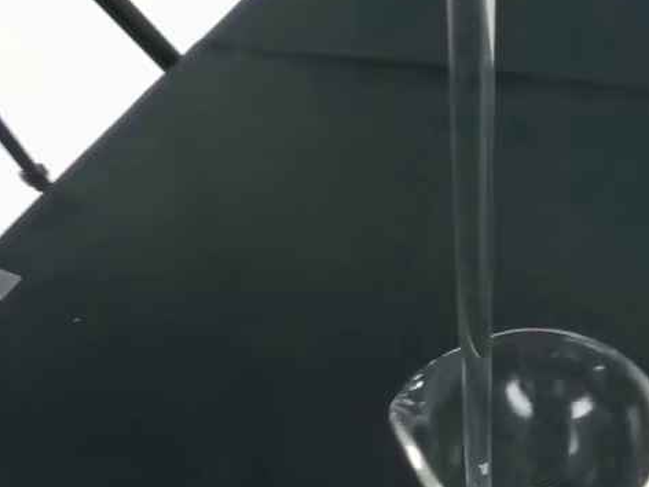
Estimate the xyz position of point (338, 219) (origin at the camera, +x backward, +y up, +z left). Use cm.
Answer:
(-44.4, 1.3, -0.8)

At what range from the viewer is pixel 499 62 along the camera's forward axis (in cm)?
51.1

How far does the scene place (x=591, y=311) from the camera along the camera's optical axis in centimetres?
36.6

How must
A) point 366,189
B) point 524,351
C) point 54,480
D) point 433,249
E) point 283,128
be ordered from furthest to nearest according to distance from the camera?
1. point 283,128
2. point 366,189
3. point 433,249
4. point 54,480
5. point 524,351

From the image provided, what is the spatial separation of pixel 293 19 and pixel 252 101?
0.09 meters

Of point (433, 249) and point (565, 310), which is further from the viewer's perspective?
point (433, 249)

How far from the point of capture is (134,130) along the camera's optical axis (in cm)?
54.6

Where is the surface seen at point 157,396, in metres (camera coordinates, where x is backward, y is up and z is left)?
(-0.385, -0.071, 0.077)

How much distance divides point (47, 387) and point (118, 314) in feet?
0.17

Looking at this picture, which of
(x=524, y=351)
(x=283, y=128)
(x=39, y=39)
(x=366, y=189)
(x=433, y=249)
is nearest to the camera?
(x=524, y=351)

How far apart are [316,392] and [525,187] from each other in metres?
0.15

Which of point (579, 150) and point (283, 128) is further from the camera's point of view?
point (283, 128)

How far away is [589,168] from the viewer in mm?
430

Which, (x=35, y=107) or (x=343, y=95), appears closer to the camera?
(x=343, y=95)

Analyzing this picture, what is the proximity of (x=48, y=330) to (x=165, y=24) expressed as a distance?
1.78 meters

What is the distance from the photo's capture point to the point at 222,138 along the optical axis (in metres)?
0.52

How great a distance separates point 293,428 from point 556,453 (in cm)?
12.1

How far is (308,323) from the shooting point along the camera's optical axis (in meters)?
0.40

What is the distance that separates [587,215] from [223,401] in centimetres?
19.4

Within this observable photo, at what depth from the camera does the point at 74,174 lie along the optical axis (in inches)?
20.68

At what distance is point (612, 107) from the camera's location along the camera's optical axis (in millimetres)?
459

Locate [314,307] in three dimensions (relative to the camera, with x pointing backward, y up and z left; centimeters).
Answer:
(-40.3, -3.1, 0.5)

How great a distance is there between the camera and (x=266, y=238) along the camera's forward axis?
1.463ft
